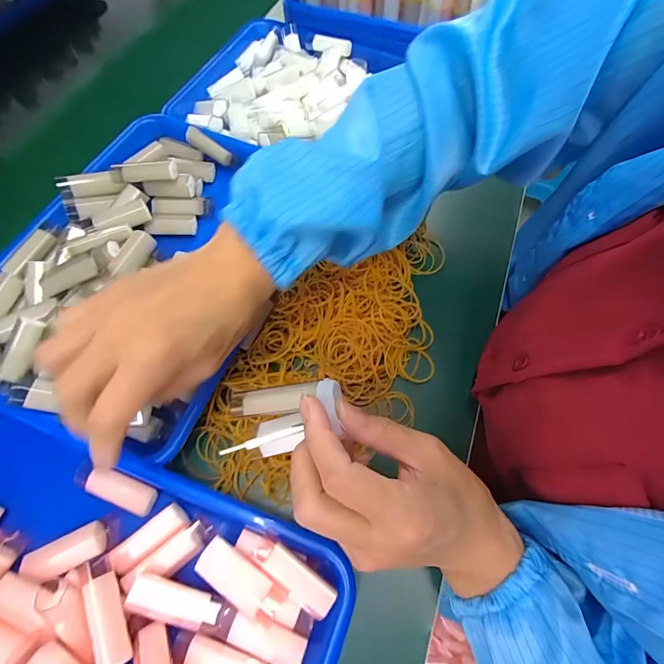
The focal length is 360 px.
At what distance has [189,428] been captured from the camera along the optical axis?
0.285m

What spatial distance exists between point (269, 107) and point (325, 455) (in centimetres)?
40.2

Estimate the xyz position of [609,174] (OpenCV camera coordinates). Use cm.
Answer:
(15.5, -8.8, 19.7)

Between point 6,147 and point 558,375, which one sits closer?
point 558,375

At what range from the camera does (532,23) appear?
7.85 inches

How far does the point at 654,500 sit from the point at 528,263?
0.671 ft

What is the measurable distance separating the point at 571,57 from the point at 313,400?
0.232 meters

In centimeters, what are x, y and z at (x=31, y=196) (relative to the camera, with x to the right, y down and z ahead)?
(-55.8, -25.2, 67.0)

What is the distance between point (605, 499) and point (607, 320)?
89 millimetres

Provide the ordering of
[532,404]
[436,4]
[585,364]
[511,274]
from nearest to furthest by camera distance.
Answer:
1. [585,364]
2. [532,404]
3. [511,274]
4. [436,4]

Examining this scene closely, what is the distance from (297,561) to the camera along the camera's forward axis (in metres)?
0.237

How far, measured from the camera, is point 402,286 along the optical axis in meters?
0.351

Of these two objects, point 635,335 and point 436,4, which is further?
point 436,4

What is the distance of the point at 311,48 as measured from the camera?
482 millimetres

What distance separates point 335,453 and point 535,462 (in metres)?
0.123

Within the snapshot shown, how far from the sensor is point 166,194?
376 millimetres

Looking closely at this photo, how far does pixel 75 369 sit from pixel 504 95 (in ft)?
0.973

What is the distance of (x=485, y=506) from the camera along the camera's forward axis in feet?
0.680

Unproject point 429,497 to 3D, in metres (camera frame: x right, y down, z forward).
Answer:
(0.050, 0.084, 0.184)

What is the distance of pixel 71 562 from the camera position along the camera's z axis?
9.89 inches

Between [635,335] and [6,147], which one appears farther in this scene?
[6,147]

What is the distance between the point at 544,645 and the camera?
0.186 meters

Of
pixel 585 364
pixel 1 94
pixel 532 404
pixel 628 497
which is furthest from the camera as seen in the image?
pixel 1 94
